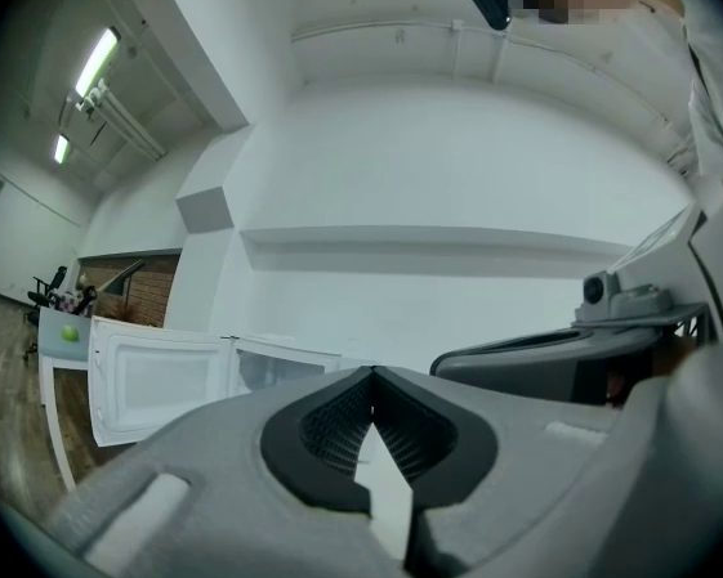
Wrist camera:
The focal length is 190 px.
Input: Quick one: depth of point x=530, y=126? No need to be exact.
Output: Around 749 mm
Input: Roughly how far is point x=530, y=126 from point x=308, y=119 in the actual scene? No need to be exact.
Output: Around 1520 mm
Input: Along the viewing direction, how far away is point x=468, y=270? No need to be exact.
Output: Around 787 mm
Input: Estimate how far from the lens point x=251, y=274 is. No need to be exact.
Output: Around 975 mm
Input: Depth check: which is nearer the camera, point x=308, y=119 or point x=495, y=135?
Output: Point x=495, y=135
